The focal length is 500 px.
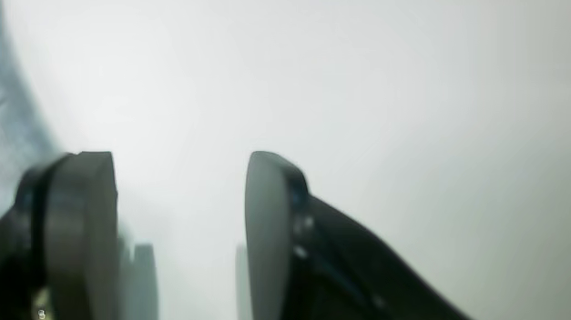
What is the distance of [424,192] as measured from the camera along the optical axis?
0.202m

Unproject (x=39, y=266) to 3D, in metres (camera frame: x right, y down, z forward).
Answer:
(-0.041, 0.018, 0.077)

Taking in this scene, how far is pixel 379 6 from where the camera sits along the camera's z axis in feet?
0.674

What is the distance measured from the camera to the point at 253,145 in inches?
7.43

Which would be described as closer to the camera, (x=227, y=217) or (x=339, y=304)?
(x=339, y=304)

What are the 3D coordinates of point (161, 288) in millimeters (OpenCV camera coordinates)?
(-45, 47, 175)

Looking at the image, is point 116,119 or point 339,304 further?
point 116,119

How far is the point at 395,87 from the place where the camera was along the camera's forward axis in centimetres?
20.4

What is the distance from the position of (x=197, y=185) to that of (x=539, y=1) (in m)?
0.153

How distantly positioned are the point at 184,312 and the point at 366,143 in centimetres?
9.4

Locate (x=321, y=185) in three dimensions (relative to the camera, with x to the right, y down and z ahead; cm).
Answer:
(1.3, 1.0, 19.3)

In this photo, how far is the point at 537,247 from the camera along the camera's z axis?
0.691 feet

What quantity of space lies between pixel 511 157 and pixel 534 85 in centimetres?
3.0

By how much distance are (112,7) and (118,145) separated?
5.0 centimetres

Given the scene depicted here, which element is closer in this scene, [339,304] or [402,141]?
[339,304]

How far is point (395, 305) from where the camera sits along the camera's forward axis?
0.069m

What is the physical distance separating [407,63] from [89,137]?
0.405 feet

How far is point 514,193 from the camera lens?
0.691ft

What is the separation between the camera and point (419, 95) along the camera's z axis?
0.206 m

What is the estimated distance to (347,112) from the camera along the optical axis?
198 mm

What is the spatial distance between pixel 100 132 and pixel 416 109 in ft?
0.393
